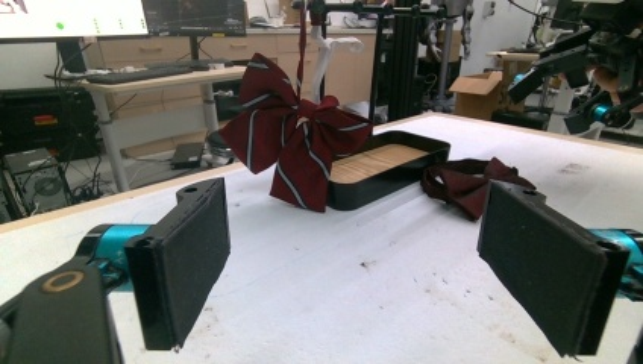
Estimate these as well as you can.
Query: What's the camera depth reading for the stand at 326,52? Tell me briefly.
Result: I'd say 31.3 cm.
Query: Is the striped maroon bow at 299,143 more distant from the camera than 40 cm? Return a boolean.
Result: False
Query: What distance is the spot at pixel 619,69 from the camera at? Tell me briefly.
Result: Its depth is about 30.3 cm.
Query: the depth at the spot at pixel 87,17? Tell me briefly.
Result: The camera is 131.3 cm from the spot at pixel 87,17.
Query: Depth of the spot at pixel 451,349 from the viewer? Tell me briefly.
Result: The spot at pixel 451,349 sits about 18.5 cm away.
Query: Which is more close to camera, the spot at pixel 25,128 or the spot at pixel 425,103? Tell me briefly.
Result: The spot at pixel 25,128.
